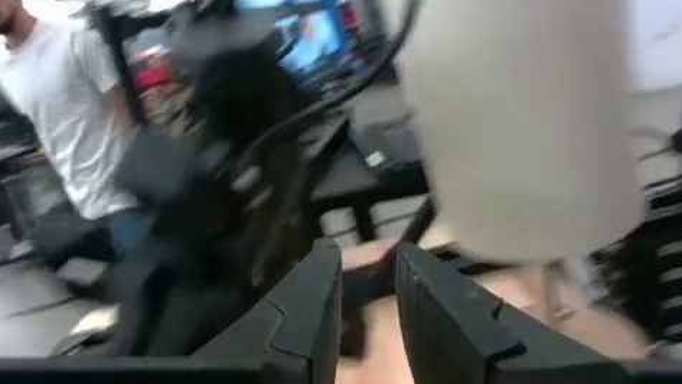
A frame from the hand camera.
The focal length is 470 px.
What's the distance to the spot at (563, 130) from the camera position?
About 30.0 cm from the camera.
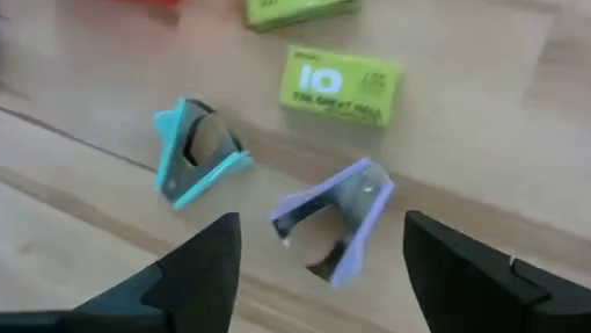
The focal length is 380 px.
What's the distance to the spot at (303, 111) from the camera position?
About 18.7 cm from the camera.
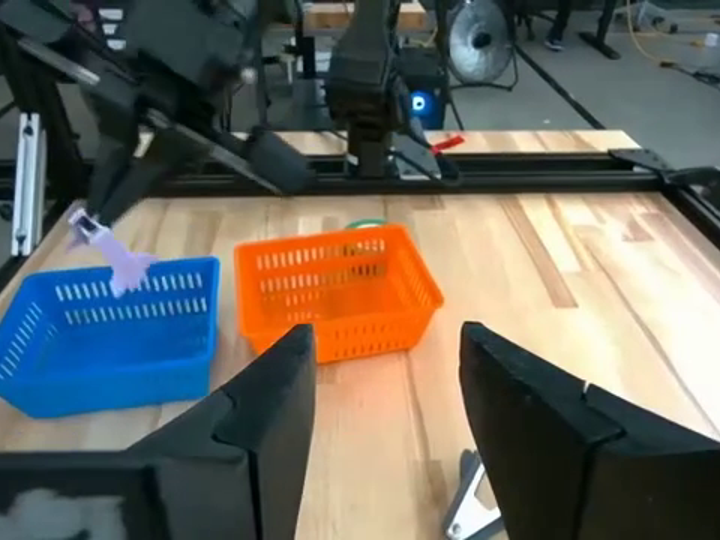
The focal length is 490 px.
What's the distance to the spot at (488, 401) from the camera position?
About 8.9 cm from the camera.
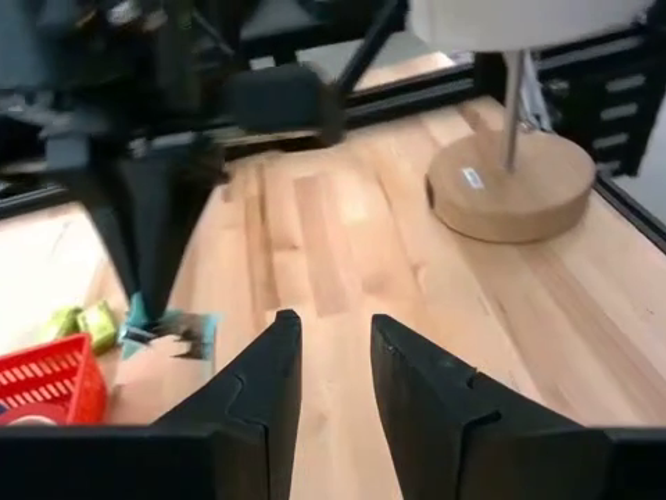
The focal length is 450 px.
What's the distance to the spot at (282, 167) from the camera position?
About 55.7 cm from the camera.
